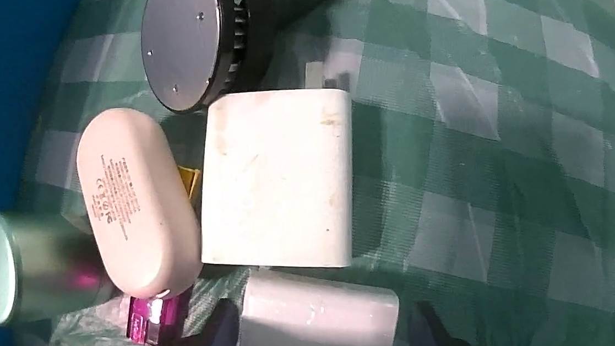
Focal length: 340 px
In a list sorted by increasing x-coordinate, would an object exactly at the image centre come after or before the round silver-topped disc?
After
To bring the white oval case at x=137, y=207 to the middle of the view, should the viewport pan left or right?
Left
